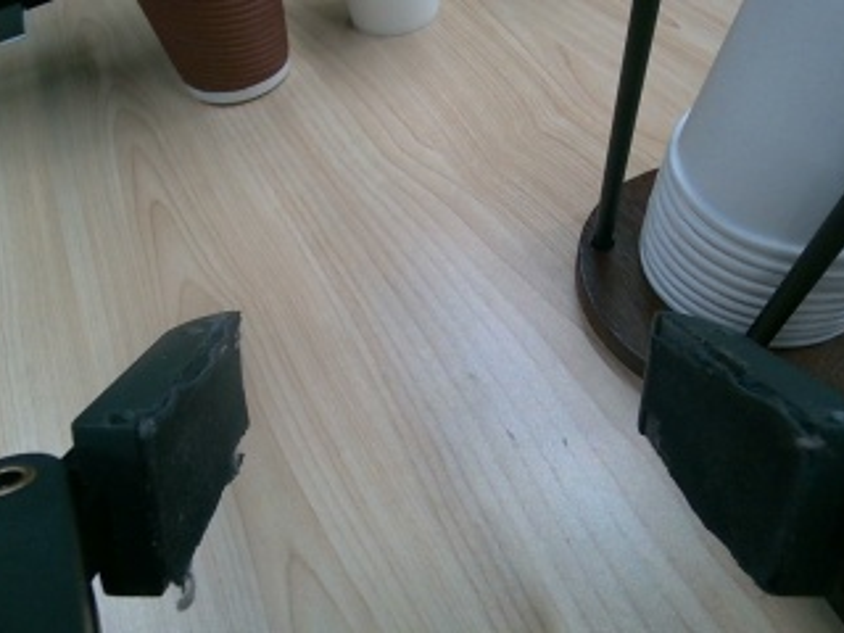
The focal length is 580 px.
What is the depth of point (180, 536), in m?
0.07
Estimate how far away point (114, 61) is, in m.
0.36
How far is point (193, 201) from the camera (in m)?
0.28
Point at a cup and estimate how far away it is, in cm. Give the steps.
Location: (222, 35)
Endpoints: (167, 52), (286, 52)
Span in pixels = 286 - 167 = 119 px
Real span ≈ 6.1 cm
Depth = focal length * real span / span in pixels = 580 * 6.1 / 119 = 29.7 cm
